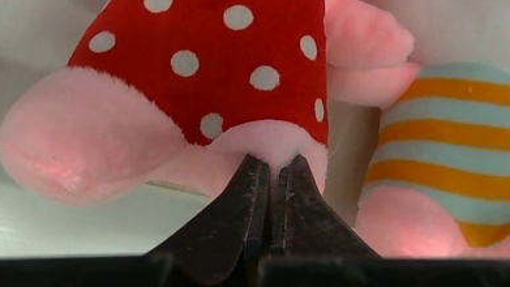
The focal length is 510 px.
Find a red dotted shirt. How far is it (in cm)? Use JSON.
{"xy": [209, 26], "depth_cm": 14.4}
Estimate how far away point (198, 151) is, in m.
0.137
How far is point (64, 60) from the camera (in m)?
0.185
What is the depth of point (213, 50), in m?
0.142
